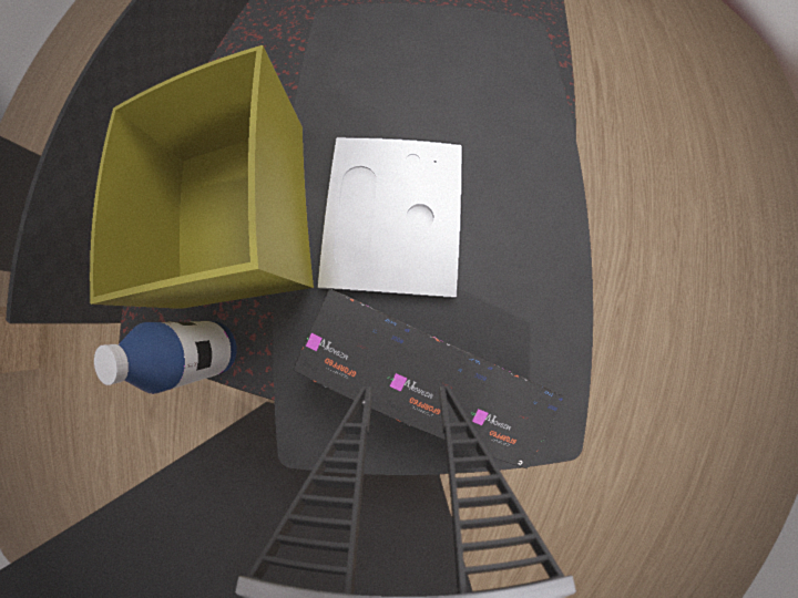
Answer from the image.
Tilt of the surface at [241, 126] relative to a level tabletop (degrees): 90
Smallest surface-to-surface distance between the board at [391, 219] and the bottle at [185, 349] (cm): 12.0
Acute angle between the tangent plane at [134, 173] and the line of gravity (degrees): 0
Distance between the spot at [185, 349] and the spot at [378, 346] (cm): 17.4
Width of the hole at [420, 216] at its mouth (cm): 3.0
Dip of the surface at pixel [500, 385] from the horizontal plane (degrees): 0
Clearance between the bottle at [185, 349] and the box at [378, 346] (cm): 9.9
